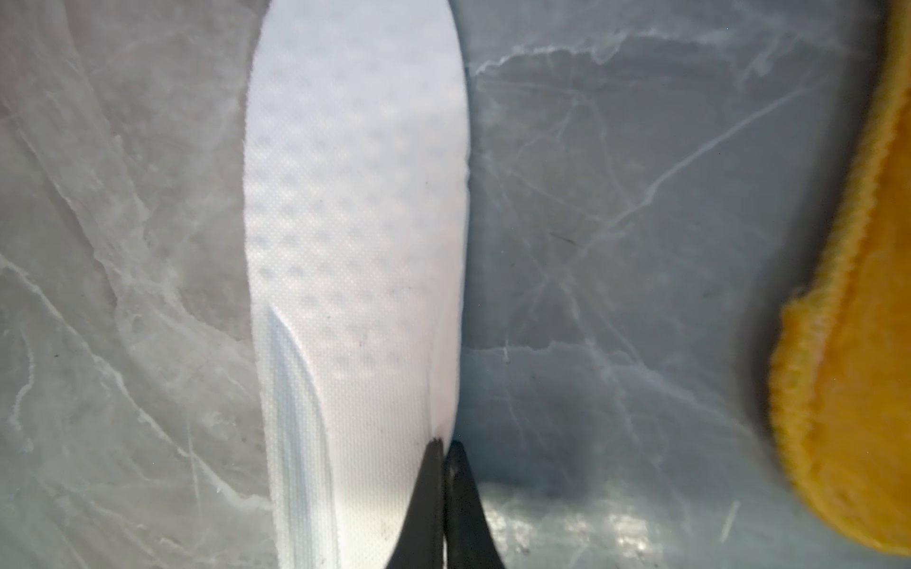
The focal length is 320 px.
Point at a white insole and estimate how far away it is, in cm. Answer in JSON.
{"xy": [356, 152], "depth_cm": 9.8}
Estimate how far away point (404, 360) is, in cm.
10.0
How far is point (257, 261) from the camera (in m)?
0.105
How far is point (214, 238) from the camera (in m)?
0.117
